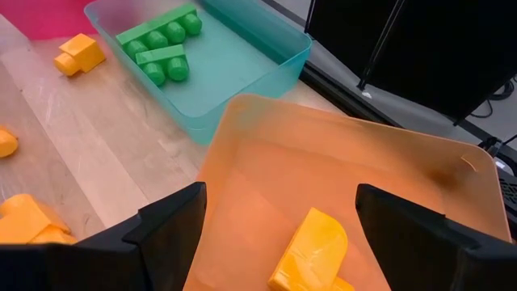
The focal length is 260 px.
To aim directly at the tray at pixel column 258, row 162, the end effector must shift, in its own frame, down.
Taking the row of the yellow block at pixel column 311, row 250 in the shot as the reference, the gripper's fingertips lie above it.
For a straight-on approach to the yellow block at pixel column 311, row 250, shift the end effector 0.03 m to the right and 0.08 m down.
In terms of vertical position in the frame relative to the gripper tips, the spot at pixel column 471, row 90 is further up.
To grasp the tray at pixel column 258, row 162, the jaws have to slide left.
